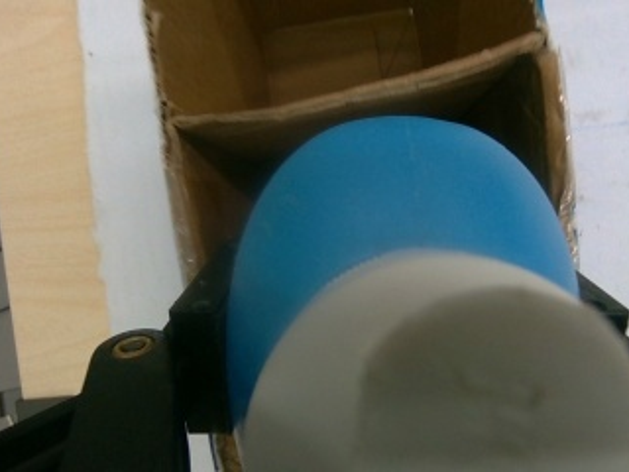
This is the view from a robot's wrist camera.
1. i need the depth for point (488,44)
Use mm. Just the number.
138
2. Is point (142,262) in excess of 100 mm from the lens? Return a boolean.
True
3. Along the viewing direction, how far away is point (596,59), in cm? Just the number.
25.1
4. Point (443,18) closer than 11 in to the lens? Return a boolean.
True
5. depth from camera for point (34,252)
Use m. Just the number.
0.321
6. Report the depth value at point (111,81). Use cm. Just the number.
29.2
